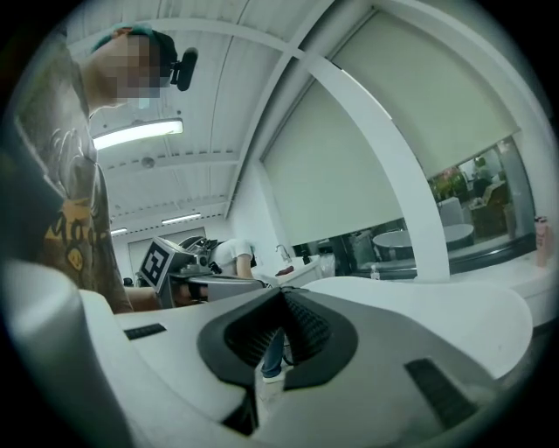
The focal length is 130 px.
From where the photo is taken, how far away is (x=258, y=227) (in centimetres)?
251.6

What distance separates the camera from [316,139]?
1189mm

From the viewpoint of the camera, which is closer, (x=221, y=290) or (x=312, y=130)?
(x=221, y=290)

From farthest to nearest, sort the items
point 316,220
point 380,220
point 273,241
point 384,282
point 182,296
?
point 273,241
point 316,220
point 380,220
point 384,282
point 182,296

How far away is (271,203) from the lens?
2093mm

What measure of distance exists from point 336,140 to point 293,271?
48.26 inches

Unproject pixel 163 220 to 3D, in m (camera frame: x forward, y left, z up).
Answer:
(3.353, 3.662, 0.059)

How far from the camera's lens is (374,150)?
68.7cm

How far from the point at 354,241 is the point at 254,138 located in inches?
83.44

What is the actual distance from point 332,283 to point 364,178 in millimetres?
879

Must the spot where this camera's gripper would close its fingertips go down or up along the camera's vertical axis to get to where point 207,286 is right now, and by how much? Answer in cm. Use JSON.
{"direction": "down", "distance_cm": 3.4}

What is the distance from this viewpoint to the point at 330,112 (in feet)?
3.159

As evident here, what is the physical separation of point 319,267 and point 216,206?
165.32 inches

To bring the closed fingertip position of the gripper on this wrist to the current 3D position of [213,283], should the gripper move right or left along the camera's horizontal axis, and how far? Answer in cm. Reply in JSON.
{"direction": "left", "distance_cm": 8.1}

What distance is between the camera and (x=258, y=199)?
2.303 metres

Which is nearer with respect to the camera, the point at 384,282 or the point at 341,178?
the point at 384,282

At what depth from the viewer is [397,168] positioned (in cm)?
58.8

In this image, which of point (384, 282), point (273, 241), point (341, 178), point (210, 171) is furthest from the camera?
point (210, 171)

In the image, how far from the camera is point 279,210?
2.070 m

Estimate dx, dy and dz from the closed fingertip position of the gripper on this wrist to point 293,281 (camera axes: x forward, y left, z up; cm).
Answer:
(97.9, -12.5, -45.4)

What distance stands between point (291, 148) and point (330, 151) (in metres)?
0.623

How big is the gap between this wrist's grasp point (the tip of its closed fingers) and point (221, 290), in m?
0.091

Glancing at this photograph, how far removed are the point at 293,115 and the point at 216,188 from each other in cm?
289.1

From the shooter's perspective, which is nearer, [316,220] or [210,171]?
[316,220]

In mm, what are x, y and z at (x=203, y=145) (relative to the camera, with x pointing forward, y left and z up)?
(1852, 1283, 1297)

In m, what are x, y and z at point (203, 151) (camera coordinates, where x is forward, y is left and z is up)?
(1.970, 1.362, 1.253)

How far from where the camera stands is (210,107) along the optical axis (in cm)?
126.4
